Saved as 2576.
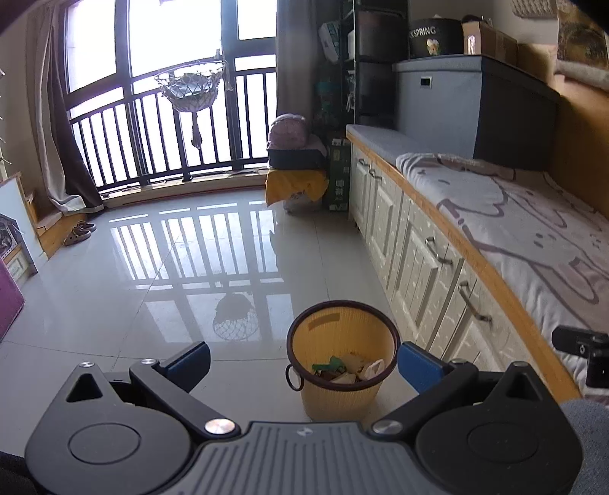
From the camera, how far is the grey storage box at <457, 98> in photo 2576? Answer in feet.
about 2.2 feet
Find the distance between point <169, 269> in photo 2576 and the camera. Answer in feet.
about 4.2 feet
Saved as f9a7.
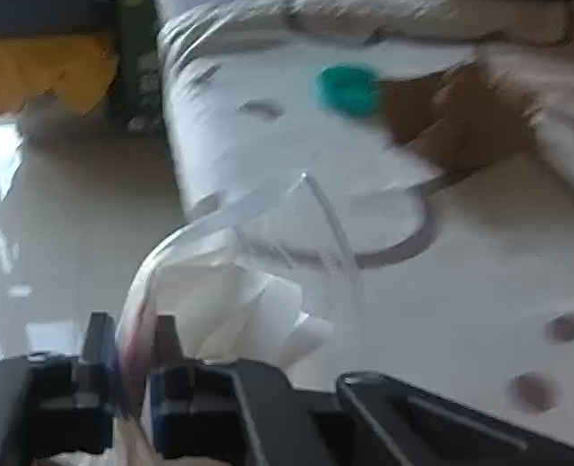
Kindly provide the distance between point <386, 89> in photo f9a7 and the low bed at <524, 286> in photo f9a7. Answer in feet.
about 0.5 feet
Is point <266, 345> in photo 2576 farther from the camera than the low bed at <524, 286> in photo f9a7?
yes
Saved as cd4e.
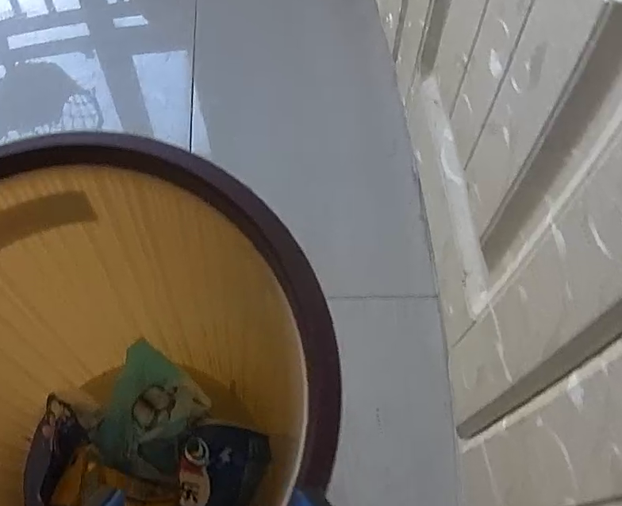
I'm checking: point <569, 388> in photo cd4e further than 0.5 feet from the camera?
yes
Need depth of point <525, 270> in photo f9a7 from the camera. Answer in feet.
about 1.1 feet
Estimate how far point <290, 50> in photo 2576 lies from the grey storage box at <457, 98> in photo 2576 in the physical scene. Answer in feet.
about 4.3 feet
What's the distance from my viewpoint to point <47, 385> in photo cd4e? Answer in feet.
about 1.3 feet
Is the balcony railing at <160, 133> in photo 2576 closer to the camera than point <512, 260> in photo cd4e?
no
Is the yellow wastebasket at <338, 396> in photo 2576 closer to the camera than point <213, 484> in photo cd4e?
no
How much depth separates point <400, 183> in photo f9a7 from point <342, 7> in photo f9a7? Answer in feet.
about 0.6 feet
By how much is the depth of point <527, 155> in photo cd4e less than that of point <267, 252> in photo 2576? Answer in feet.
3.6 feet
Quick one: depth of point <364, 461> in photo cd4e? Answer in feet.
about 1.5 feet
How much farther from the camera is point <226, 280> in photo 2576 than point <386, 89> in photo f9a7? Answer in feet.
2.7 feet
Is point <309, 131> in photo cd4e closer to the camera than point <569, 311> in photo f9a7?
no
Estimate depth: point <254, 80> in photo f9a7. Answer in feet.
about 1.6 feet
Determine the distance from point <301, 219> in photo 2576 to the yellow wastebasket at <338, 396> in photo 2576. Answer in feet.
about 4.1 feet
